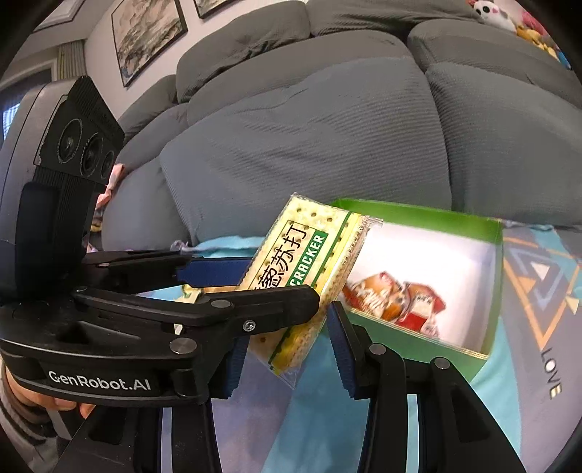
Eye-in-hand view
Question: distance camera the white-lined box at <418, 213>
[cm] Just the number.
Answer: 27.9

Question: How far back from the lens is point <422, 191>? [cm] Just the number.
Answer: 34.2

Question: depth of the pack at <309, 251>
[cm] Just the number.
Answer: 12.8

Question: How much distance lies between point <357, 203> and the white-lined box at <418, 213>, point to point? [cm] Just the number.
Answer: 10.7

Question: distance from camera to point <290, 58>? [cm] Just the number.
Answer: 42.5

